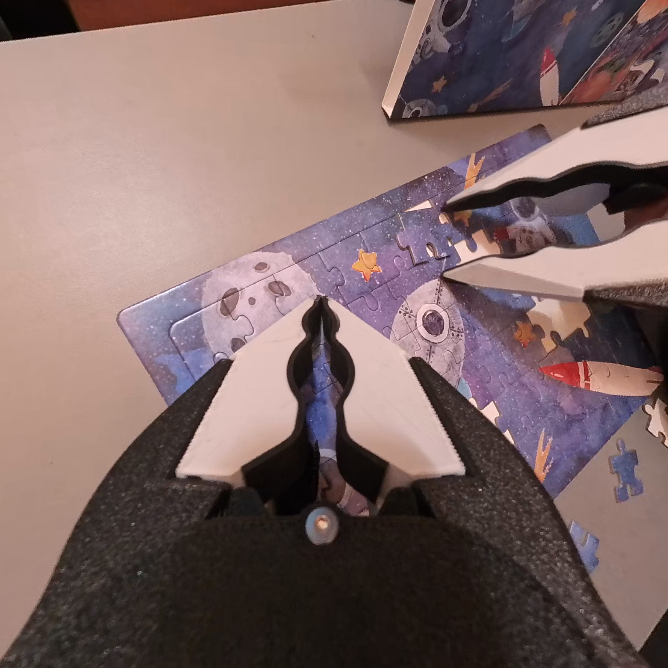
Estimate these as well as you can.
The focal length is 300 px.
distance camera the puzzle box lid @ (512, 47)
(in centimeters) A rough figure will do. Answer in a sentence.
From where the picture was taken, the puzzle box lid @ (512, 47) is about 17 centimeters away.
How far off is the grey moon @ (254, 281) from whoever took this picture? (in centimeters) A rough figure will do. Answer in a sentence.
Measured from the camera, the grey moon @ (254, 281) is 15 centimeters away.
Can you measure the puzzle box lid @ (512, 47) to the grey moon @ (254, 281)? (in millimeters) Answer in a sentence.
In the real scene, the puzzle box lid @ (512, 47) and the grey moon @ (254, 281) are separated by 191 millimeters, point to point.
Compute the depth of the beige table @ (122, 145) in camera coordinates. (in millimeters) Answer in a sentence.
The distance from the camera to the beige table @ (122, 145) is 132 millimeters.
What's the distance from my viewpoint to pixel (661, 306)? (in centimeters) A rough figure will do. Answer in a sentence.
Relative to the camera, pixel (661, 306) sits at a depth of 12 centimeters.
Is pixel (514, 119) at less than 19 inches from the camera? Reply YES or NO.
YES
